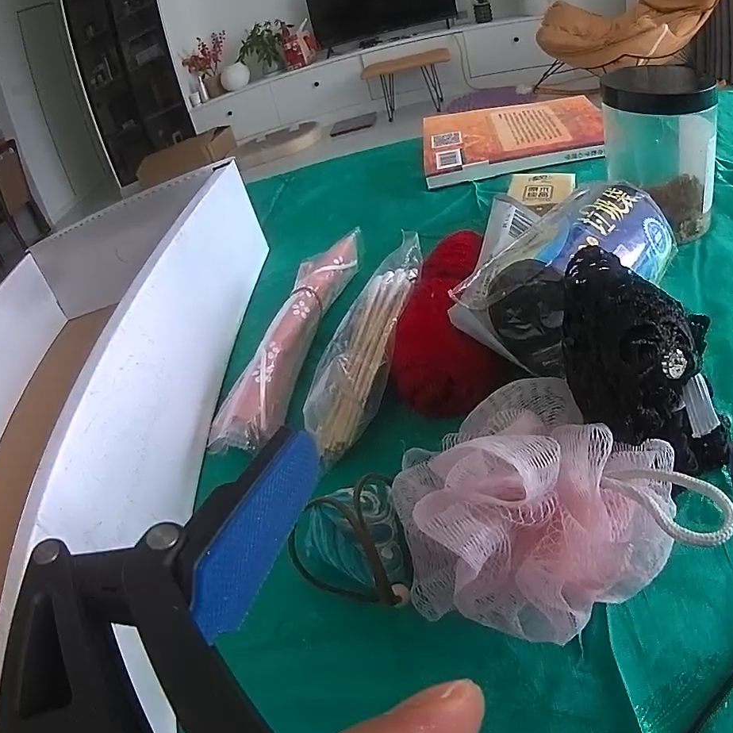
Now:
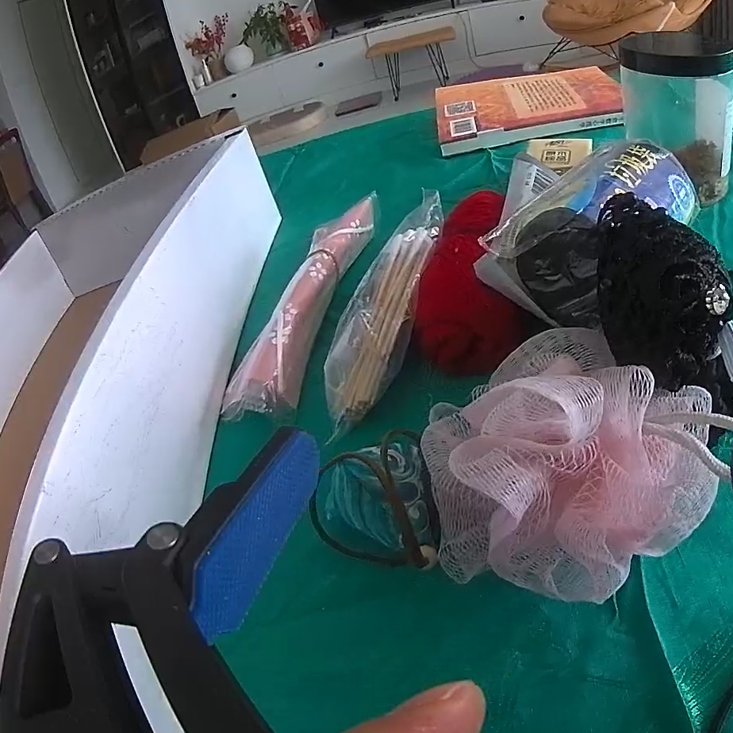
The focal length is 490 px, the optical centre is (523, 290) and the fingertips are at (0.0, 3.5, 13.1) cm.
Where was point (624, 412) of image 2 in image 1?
[583, 469]
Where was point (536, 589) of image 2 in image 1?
[503, 629]
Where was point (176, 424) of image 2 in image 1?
[164, 458]
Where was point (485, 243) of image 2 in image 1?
[455, 294]
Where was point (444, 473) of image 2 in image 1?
[412, 521]
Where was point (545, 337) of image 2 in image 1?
[513, 388]
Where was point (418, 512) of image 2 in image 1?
[391, 553]
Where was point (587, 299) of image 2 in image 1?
[556, 349]
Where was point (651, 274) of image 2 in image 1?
[612, 336]
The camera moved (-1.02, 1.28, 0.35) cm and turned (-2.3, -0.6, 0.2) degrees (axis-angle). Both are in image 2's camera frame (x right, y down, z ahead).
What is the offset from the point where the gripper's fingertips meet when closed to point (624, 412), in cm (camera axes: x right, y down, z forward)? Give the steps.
Same point in image 1: (583, 469)
Lens distortion: small
With the camera's turn undone = (583, 469) rotated by (2.3, 0.6, -0.2) degrees = (588, 447)
Disparity in x = 588 - 624 = -36 px
Pixels from centre = 588 - 523 = 65 px
Depth = (focal length × move right - pixels from centre × move ahead) / disparity = (490 × (-1.02) - 65 × 0.35) / (-36) = (-499.8 - 22.75) / (-36) = -522.55 / (-36) = 14.5 cm
Right of the camera = (x - centre x) × depth / focal length = (624 - 523) × 14.5 / 490 = 3.0 cm
Down from the camera = (y - centre y) × depth / focal length = (412 - 290) × 14.5 / 490 = 3.6 cm
Offset = (right, down, depth) - fingertips = (3.0, 3.6, 14.5) - (0.0, 3.5, 13.1) = (3.0, 0.1, 1.4) cm
Between the fingers? maybe
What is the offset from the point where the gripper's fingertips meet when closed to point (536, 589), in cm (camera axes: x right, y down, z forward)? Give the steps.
Same point in image 1: (503, 629)
Lens distortion: too large to triangulate
Estimated depth ≈ 14.6 cm
Right of the camera ≈ 0.5 cm
Down from the camera ≈ 10.3 cm
Offset = (right, down, depth) - fingertips = (0.5, 10.3, 14.6) - (0.0, 3.5, 13.1) = (0.5, 6.8, 1.5) cm
Between the fingers? no
